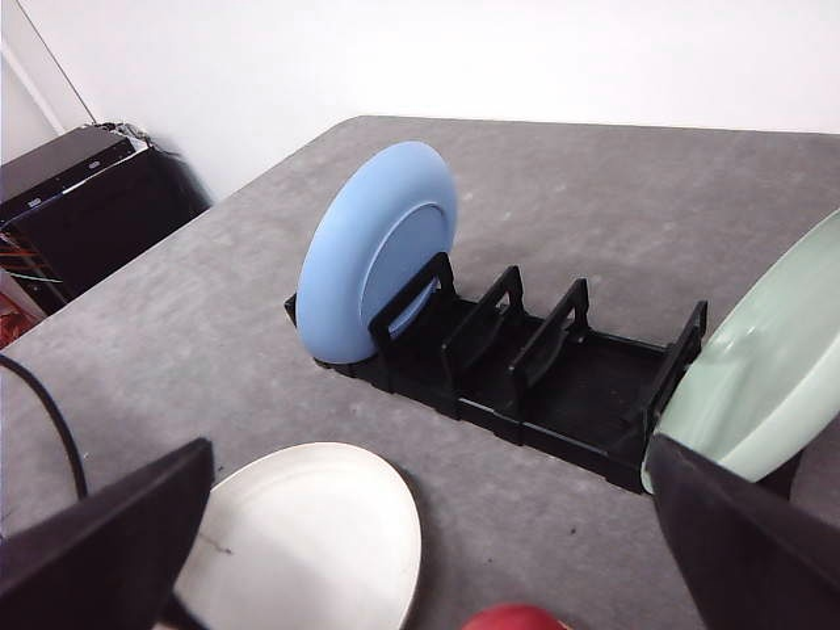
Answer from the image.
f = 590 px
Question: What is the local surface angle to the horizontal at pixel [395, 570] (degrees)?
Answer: 26 deg

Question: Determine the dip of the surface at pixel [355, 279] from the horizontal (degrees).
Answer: 76 deg

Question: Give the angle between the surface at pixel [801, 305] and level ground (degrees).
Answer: 60 deg

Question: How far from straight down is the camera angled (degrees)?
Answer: 52 deg

